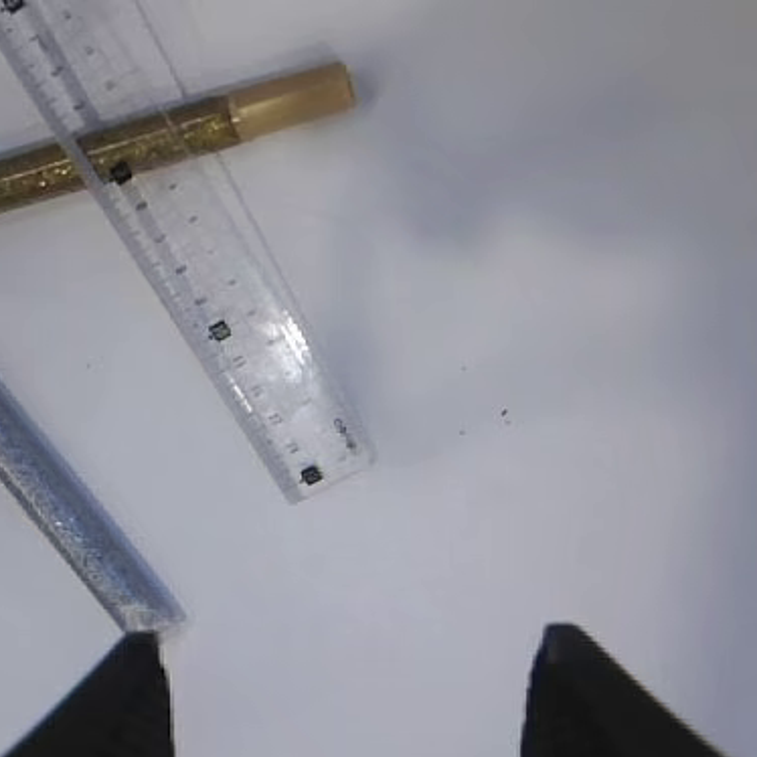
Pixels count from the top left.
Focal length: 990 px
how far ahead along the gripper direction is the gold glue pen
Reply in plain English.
Counting only the direction the gripper points, the gold glue pen is ahead of the jaw tips by 0.181 meters.
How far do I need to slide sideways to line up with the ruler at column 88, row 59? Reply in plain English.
I need to move sideways to line up with the ruler, and the move is 0.065 meters left.
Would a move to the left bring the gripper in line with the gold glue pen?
Yes.
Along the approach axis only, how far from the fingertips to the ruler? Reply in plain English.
The forward distance from the fingertips along the gripper's axis to the ruler is 0.196 meters.
